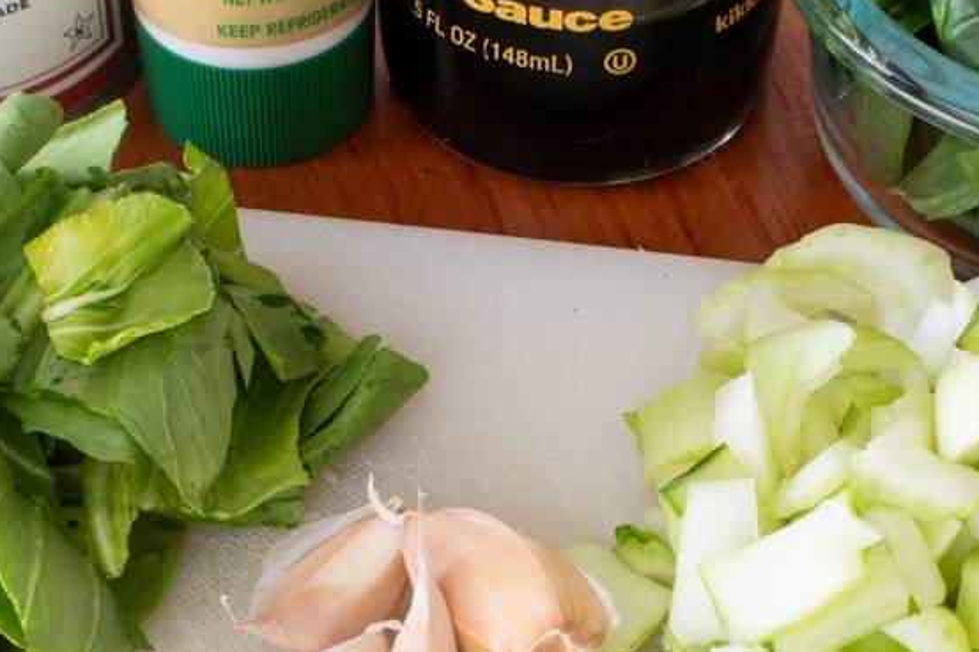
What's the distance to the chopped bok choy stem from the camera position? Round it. 60 cm.
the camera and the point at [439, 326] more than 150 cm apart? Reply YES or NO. NO.
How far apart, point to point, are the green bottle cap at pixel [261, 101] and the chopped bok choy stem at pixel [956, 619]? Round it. 16 cm.
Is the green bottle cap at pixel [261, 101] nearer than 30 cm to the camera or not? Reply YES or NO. NO.
